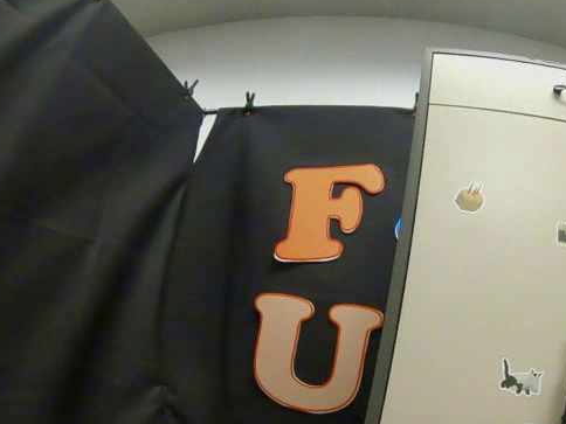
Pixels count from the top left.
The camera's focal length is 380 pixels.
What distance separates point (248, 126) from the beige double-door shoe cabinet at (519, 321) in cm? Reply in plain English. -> That's roughly 105.7 cm.
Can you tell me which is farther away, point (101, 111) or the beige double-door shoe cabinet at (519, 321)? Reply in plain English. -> Point (101, 111) is more distant.
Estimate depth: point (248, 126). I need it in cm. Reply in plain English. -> 121.4 cm.
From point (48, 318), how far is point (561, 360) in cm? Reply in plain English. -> It's about 86.9 cm.
